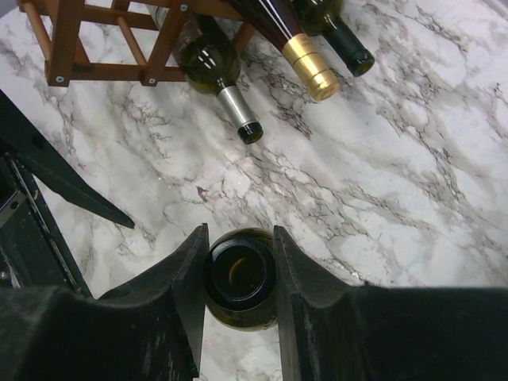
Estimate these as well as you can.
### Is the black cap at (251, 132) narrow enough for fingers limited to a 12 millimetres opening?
no

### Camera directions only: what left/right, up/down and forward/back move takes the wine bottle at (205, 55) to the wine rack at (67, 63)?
left by 134 millimetres, then down by 31 millimetres, then back by 53 millimetres

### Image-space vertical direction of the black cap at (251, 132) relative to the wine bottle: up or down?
down

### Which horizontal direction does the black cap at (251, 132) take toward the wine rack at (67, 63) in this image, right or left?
left

